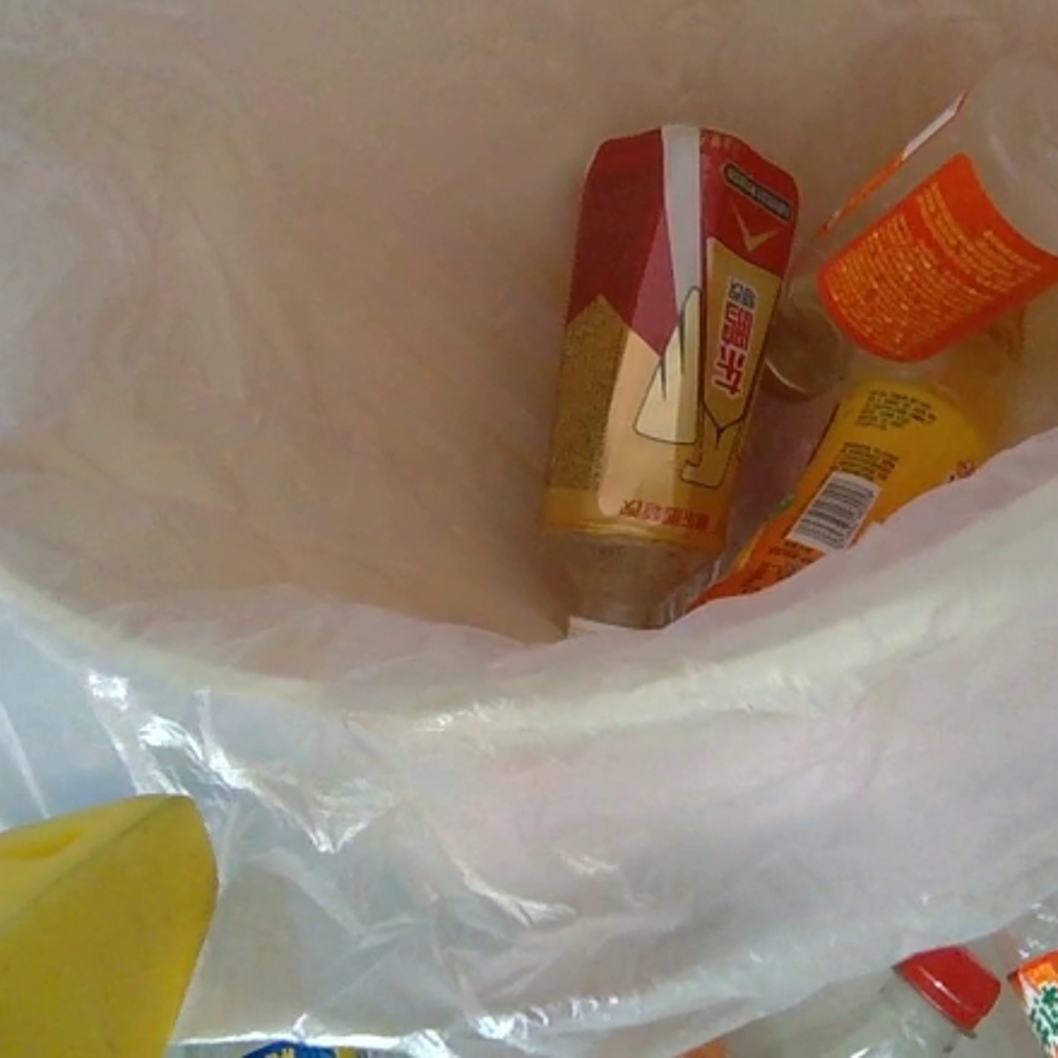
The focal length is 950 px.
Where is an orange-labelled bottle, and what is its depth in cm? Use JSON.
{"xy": [960, 241], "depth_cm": 25.1}
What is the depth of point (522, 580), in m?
0.331
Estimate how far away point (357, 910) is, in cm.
9.9
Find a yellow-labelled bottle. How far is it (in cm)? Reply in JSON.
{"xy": [869, 458], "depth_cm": 32.3}
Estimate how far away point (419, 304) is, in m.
0.305
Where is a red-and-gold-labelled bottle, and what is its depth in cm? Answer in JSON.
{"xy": [667, 364], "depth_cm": 29.9}
